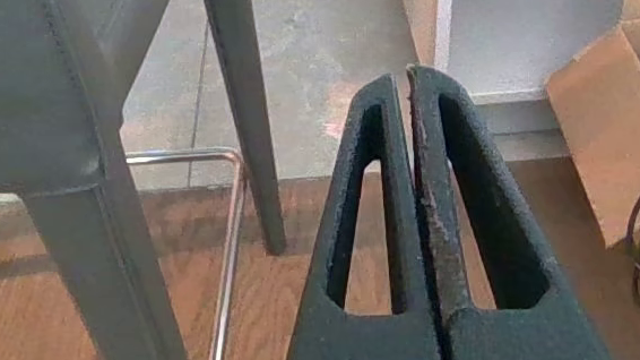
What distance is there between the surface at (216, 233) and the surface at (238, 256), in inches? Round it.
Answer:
Around 2 in
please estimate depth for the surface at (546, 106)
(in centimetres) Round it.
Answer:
Around 104 cm
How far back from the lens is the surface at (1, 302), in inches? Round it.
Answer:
Around 37 in
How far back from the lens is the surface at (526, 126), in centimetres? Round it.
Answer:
Around 106 cm
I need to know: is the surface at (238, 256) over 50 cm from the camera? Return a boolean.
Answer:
True
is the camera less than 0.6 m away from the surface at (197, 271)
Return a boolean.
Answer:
False
